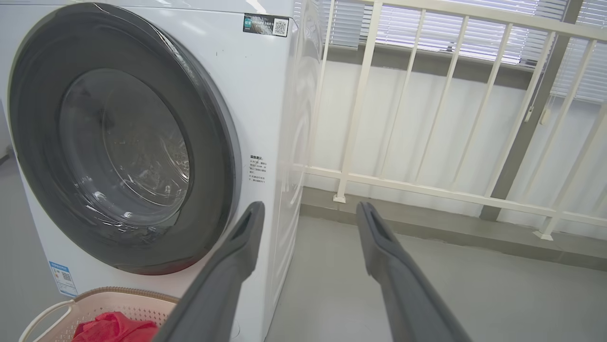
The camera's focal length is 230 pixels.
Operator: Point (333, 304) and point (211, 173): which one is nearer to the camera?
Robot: point (211, 173)
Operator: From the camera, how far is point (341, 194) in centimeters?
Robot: 135.5 centimetres
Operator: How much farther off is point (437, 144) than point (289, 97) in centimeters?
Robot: 86.6 centimetres
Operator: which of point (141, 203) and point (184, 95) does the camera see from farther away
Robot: point (141, 203)
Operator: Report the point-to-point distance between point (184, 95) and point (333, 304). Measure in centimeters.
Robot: 71.2 centimetres
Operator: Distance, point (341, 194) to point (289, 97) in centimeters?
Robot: 100.8 centimetres
